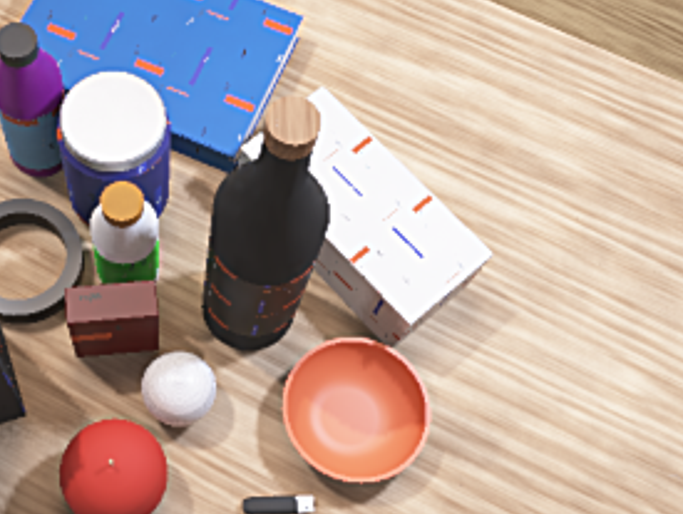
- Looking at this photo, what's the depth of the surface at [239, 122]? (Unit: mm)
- approx. 839 millimeters
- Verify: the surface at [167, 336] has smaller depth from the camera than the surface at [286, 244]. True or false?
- false
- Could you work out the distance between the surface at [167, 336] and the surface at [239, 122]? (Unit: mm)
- approx. 190 millimeters
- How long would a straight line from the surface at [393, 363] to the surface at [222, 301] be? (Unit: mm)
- approx. 153 millimeters
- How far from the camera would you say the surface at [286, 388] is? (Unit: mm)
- approx. 760 millimeters
